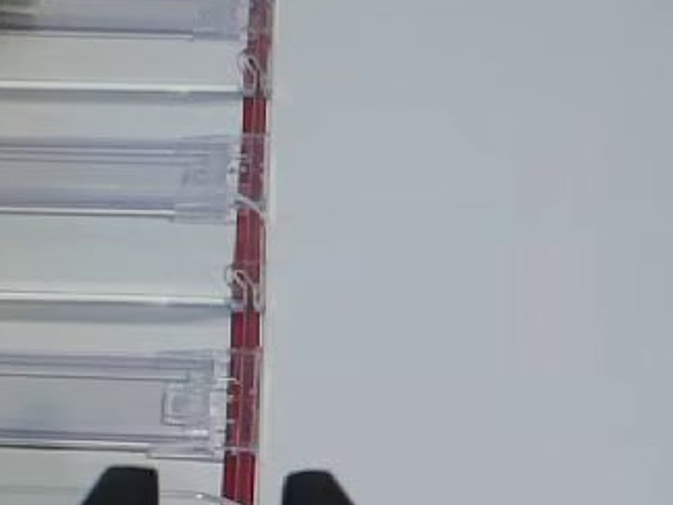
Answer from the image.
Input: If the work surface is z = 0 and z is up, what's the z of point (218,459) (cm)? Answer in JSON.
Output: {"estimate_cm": 0.0}
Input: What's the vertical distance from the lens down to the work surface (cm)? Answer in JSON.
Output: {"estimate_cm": 28.7}
